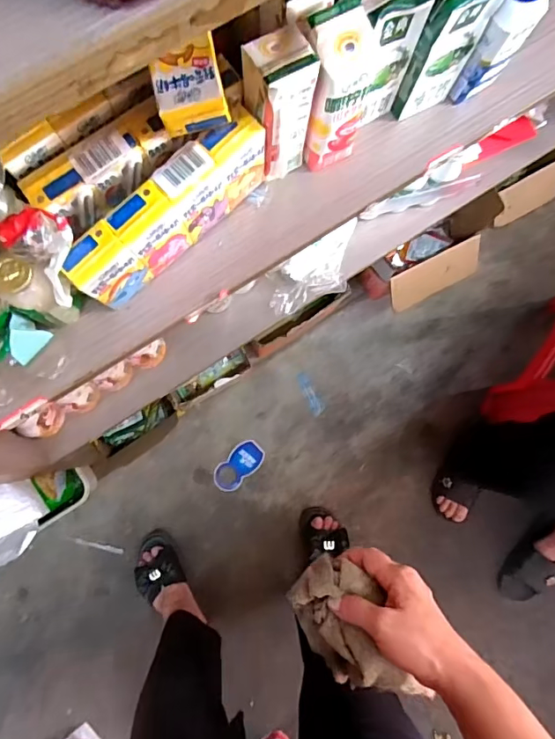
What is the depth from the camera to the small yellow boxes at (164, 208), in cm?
41.5
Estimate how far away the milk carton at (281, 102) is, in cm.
40.2
